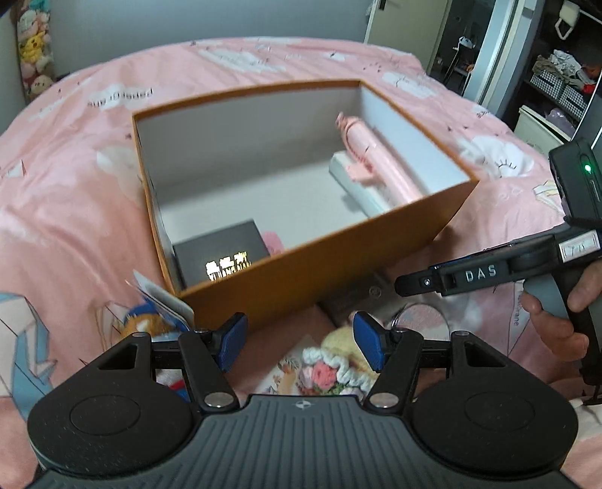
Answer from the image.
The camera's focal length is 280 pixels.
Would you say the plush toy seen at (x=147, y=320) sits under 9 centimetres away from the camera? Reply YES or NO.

NO

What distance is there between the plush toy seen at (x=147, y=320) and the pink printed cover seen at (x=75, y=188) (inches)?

roughly 7.0 inches

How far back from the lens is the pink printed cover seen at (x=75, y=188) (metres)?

It's 0.214 metres away.

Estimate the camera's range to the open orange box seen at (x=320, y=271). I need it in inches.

8.5 inches, roughly.

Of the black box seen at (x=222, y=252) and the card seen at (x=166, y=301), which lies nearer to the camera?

The card is nearer the lens.

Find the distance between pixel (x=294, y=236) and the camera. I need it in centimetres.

Roughly 30.8 centimetres.

